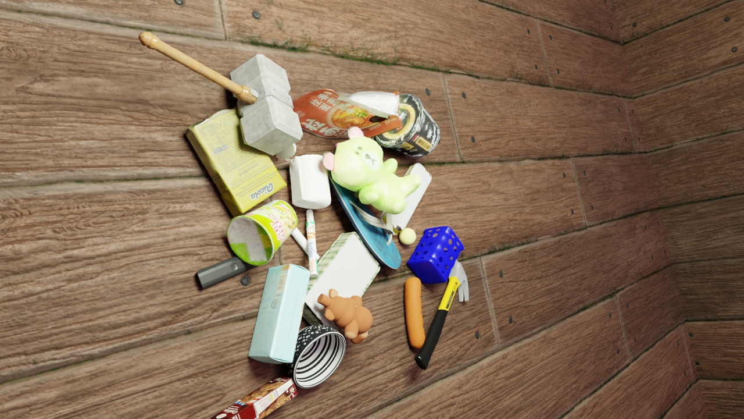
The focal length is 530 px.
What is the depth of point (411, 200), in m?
1.282
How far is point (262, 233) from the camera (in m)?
0.927
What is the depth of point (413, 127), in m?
1.227
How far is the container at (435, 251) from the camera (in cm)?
129.2
